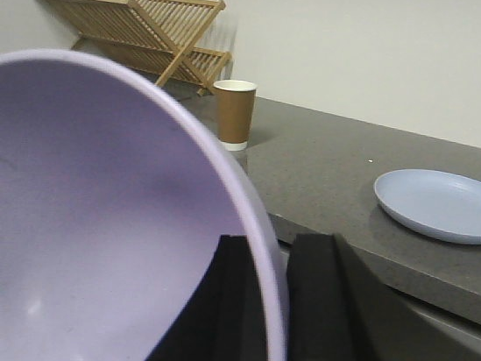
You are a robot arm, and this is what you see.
Camera-frame coordinates of the cup (x right, y down, z forward), in inches?

-3.7, -4.4, 33.5

